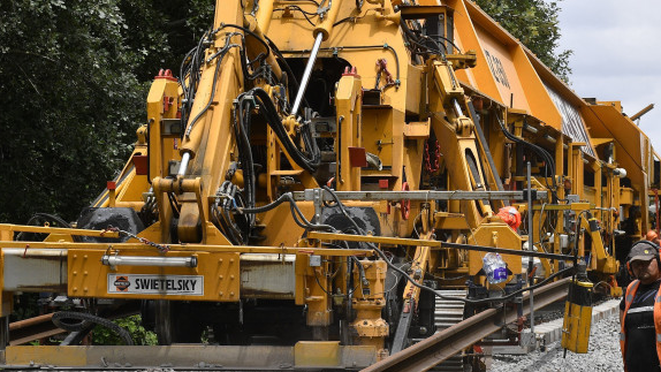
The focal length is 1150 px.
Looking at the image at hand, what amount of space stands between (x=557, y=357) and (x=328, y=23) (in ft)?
14.8

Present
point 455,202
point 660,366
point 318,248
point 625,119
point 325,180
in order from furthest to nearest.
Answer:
point 625,119, point 455,202, point 325,180, point 318,248, point 660,366

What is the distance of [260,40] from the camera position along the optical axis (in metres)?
9.43

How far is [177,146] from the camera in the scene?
27.5 feet

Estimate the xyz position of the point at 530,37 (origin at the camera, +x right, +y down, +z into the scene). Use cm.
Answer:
(434, -323, 2520)

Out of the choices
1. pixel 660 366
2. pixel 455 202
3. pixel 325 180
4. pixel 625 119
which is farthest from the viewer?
pixel 625 119

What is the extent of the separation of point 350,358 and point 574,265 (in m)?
1.90

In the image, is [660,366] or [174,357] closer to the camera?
[660,366]

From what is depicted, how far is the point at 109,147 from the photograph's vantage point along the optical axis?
49.0 ft

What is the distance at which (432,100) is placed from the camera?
35.3 ft

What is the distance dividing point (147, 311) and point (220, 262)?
1.33 meters

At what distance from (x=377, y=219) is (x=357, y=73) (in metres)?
1.73

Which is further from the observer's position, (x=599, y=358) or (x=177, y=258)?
(x=599, y=358)

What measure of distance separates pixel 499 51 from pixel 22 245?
8.60 meters

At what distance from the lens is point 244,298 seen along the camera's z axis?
25.4 ft

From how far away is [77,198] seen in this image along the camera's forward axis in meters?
16.4

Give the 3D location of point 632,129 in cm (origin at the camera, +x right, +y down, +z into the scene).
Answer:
(563, -105, 2166)

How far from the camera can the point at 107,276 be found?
770cm

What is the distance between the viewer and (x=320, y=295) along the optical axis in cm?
773

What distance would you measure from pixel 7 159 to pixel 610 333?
8.74 metres

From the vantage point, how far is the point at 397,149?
32.0 ft

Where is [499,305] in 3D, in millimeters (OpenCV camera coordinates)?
(1451, 1031, 9947)

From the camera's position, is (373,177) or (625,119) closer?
(373,177)
